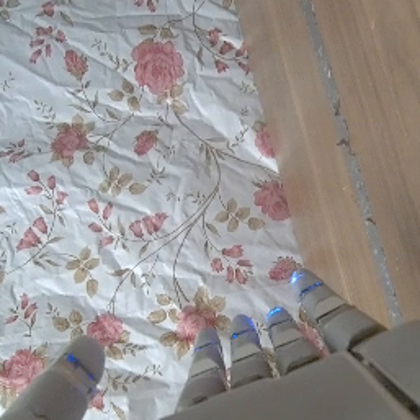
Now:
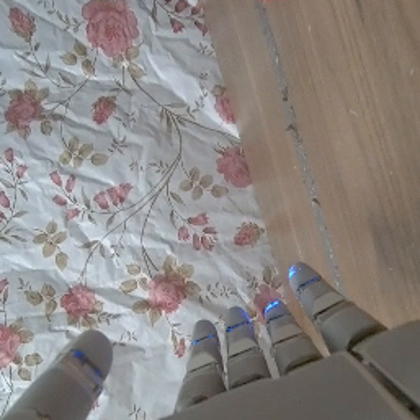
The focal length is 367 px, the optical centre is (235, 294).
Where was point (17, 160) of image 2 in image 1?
[58, 188]
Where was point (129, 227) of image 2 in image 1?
[162, 257]
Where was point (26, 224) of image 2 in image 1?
[61, 250]
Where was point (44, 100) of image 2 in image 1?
[90, 133]
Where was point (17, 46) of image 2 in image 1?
[69, 84]
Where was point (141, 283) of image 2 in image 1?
[170, 314]
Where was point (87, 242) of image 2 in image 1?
[118, 270]
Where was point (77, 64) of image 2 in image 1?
[123, 101]
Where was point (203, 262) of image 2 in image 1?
[236, 295]
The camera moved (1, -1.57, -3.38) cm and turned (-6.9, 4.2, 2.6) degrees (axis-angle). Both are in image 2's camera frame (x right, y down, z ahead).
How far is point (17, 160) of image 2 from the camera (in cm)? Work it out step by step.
Same point in image 1: (58, 188)
Lens distortion: small, but non-square pixels can throw off triangulation
Depth by eye ≈ 53.6 cm
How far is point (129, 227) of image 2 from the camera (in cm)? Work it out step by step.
Same point in image 1: (162, 257)
Lens distortion: small, but non-square pixels can throw off triangulation
Depth by eye ≈ 53.7 cm
